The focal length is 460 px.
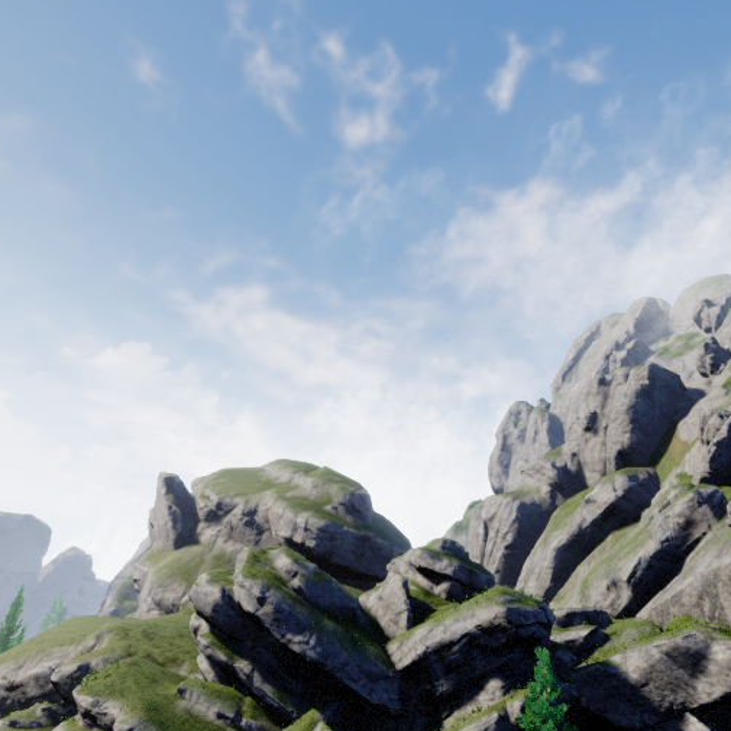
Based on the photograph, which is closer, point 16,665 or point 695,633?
point 695,633

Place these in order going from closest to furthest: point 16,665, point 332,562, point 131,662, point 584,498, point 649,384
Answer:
1. point 131,662
2. point 16,665
3. point 332,562
4. point 584,498
5. point 649,384

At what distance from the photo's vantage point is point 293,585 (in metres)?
37.3

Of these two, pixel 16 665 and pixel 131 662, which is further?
pixel 16 665

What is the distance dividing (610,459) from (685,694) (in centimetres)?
4543

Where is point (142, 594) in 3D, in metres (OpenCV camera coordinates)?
(-28.54, 29.41, 60.36)

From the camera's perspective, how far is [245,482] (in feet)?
253

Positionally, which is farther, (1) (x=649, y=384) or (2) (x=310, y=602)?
(1) (x=649, y=384)

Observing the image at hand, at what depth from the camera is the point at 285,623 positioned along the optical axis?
34.7m

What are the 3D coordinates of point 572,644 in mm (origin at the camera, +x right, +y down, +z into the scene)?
(16425, 22245, 37002)

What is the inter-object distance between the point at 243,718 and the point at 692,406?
255 feet

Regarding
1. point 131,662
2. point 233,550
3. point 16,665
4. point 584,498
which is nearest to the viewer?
point 131,662

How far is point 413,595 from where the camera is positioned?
41608 millimetres

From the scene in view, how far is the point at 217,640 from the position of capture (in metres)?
37.2

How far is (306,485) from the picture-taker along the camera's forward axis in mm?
71482

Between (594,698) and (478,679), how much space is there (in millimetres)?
8539

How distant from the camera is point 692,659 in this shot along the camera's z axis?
104ft

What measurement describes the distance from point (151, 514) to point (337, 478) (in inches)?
1306

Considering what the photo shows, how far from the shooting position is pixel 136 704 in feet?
104

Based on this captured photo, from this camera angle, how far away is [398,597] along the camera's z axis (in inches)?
1541

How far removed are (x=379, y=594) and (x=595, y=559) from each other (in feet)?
114

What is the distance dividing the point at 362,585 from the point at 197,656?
2805 centimetres

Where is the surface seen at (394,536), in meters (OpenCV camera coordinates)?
(4.48, 26.54, 72.09)
